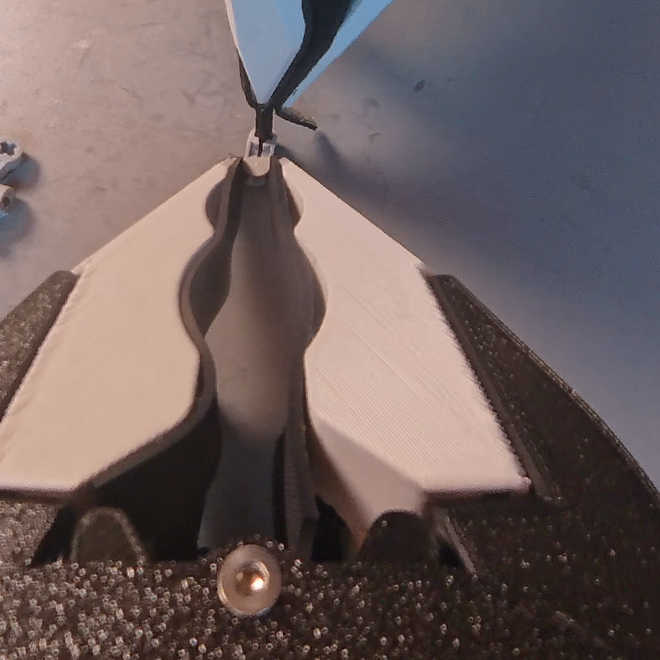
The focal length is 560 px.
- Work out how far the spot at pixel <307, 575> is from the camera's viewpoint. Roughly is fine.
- 6 cm
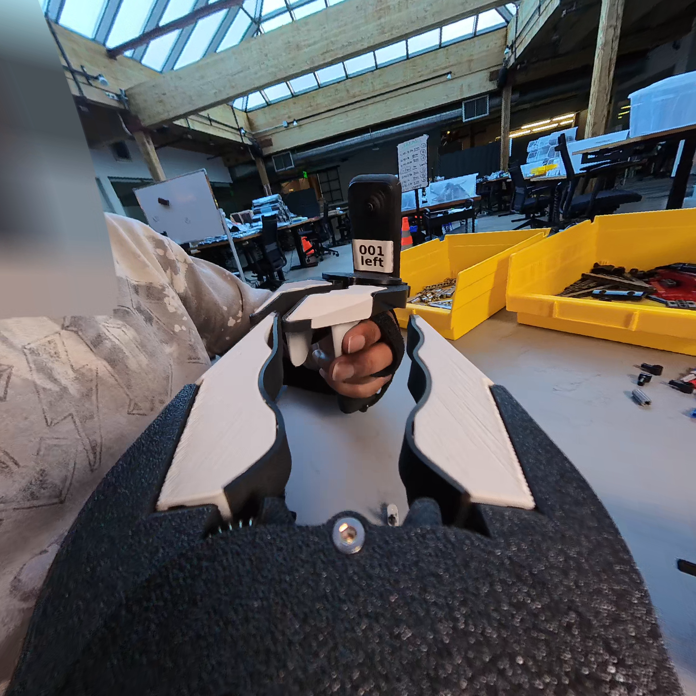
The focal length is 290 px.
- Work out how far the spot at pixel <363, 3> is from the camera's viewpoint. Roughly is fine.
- 385 cm
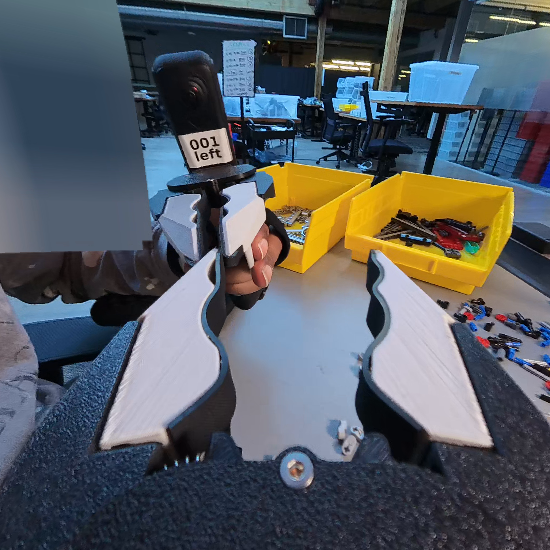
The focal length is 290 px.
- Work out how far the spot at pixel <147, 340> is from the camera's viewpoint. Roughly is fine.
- 9 cm
